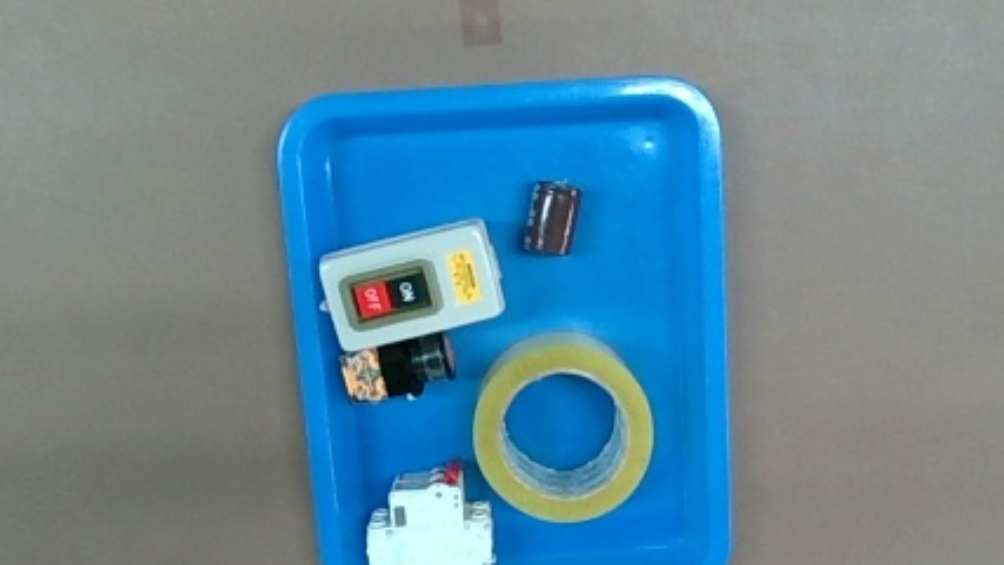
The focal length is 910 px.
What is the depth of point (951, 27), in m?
0.567
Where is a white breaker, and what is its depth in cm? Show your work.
Pixel: (433, 533)
Opposite edges: (368, 531), (490, 522)
Size in pixels = √((490 - 368)² + (531 - 522)²) = 122 px
Real size ≈ 7.7 cm
Depth = focal length · real size / size in pixels = 910 · 7.7 / 122 = 57.4 cm
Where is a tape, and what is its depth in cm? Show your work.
Pixel: (591, 490)
Opposite edges: (563, 333), (563, 521)
Size in pixels = 521 - 333 = 188 px
Real size ≈ 11.7 cm
Depth = focal length · real size / size in pixels = 910 · 11.7 / 188 = 56.6 cm
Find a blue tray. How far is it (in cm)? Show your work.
Pixel: (377, 165)
Opposite edges: (299, 362), (726, 333)
Size in pixels = √((726 - 299)² + (362 - 333)²) = 428 px
Real size ≈ 26.4 cm
Depth = focal length · real size / size in pixels = 910 · 26.4 / 428 = 56.1 cm
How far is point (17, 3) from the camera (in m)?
0.539
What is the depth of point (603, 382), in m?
0.549
